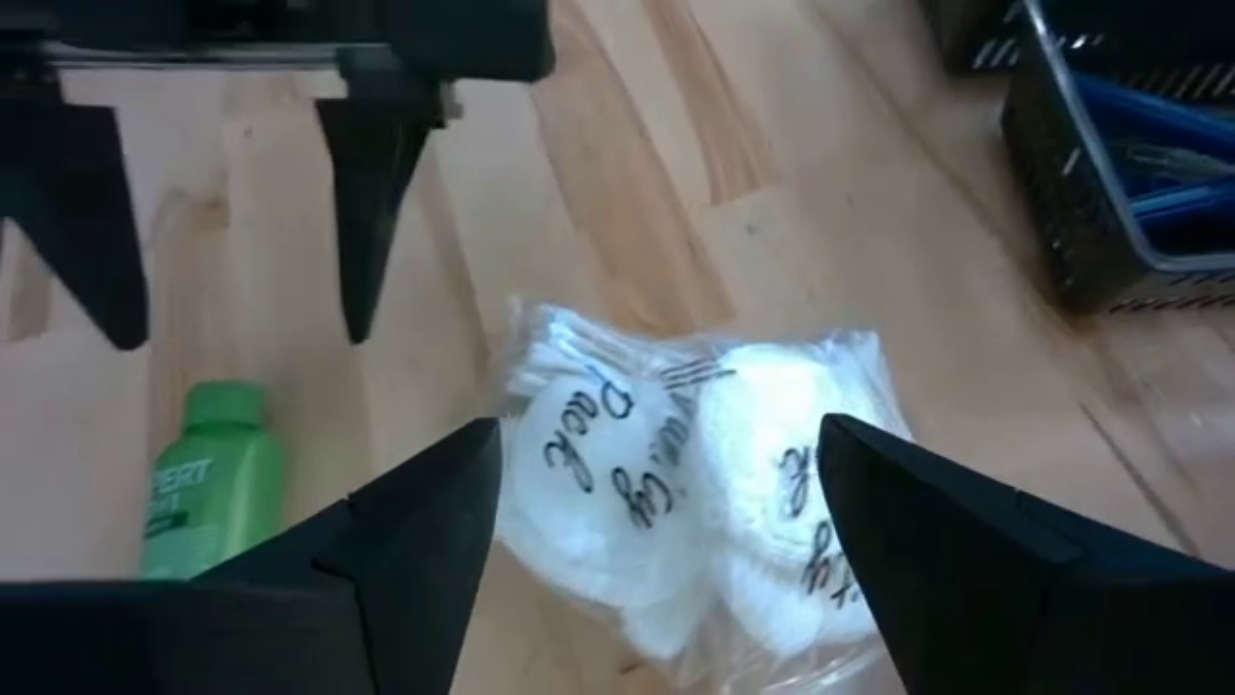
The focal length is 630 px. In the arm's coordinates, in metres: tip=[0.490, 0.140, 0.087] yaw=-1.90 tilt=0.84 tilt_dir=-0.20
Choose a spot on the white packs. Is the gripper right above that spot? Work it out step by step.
White packs: pixel (687, 481)
Spot straight below the gripper: (689, 517)
Gap right in the image: about 0.001 m
Gap up in the image: about 0.010 m
Image right, in the arm's axes = (cos(yaw), sin(yaw)) = (cos(-1.90), sin(-1.90)) = (-0.323, -0.946)
Image up, in the arm's axes = (-sin(yaw), cos(yaw)) = (0.946, -0.323)
Move = gap right * image right + gap up * image up = 0.001 * (-0.323, -0.946) + 0.010 * (0.946, -0.323) = (0.009, -0.004) m
New position = tip + move = (0.490, 0.140) + (0.009, -0.004) = (0.499, 0.136) m
Distance to move = sqrt(0.009^2 + (-0.004)^2) = 0.010 m
Lined up (within 0.02 m)? 0.010 < 0.02, so yes
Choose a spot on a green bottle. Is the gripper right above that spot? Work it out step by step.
Green bottle: pixel (203, 481)
Spot straight below the gripper: (689, 517)
Gap right in the image: about -0.140 m
Gap up in the image: about 0.014 m
Image right, in the arm's axes = (cos(yaw), sin(yaw)) = (cos(-1.90), sin(-1.90)) = (-0.323, -0.946)
Image up, in the arm's axes = (-sin(yaw), cos(yaw)) = (0.946, -0.323)
Move = gap right * image right + gap up * image up = -0.140 * (-0.323, -0.946) + 0.014 * (0.946, -0.323) = (0.058, 0.128) m
New position = tip + move = (0.490, 0.140) + (0.058, 0.128) = (0.548, 0.268) m
Distance to move = sqrt(0.058^2 + 0.128^2) = 0.141 m
Lined up (within 0.02 m)? 0.141 >= 0.02, so no
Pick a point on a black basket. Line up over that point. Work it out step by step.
Black basket: pixel (1131, 157)
Spot straight below the gripper: (689, 517)
Gap right in the image: about 0.161 m
Gap up in the image: about 0.124 m
Image right, in the arm's axes = (cos(yaw), sin(yaw)) = (cos(-1.90), sin(-1.90)) = (-0.323, -0.946)
Image up, in the arm's axes = (-sin(yaw), cos(yaw)) = (0.946, -0.323)
Move = gap right * image right + gap up * image up = 0.161 * (-0.323, -0.946) + 0.124 * (0.946, -0.323) = (0.065, -0.192) m
New position = tip + move = (0.490, 0.140) + (0.065, -0.192) = (0.555, -0.052) m
Distance to move = sqrt(0.065^2 + (-0.192)^2) = 0.203 m
Already lined up (within 0.02 m)? 0.203 >= 0.02, so no
